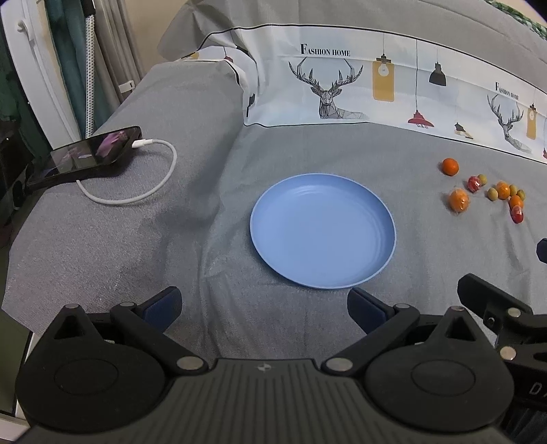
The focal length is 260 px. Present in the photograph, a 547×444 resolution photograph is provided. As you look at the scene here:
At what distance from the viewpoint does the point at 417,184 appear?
1.316 feet

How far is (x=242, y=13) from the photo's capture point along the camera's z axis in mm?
471

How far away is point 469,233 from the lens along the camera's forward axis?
32.2 cm

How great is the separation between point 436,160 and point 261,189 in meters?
0.385

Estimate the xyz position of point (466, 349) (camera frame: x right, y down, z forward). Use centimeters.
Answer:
(6.2, 3.8, 5.3)

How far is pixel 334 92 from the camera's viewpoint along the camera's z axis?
1.880 feet

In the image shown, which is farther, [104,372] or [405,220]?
[405,220]

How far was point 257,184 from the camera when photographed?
1.386 ft

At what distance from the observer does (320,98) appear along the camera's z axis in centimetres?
58.2

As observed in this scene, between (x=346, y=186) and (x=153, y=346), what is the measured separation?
367mm

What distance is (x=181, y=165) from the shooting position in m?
0.259

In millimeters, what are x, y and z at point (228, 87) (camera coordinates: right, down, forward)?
(-71, -263, 418)

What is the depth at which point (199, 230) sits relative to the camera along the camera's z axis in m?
0.320

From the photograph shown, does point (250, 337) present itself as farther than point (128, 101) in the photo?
No

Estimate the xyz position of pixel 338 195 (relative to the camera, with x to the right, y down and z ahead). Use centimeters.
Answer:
(11.1, -5.1, 38.1)

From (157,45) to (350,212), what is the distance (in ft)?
3.028

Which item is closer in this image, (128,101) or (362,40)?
(128,101)

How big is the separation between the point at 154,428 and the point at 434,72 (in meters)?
0.799

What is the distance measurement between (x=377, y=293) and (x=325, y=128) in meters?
0.391

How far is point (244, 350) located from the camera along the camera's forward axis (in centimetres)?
24.2

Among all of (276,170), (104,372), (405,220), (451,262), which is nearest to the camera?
(104,372)

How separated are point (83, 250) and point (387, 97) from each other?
70.7 cm

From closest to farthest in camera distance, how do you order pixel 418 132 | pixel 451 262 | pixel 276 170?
pixel 451 262 < pixel 276 170 < pixel 418 132
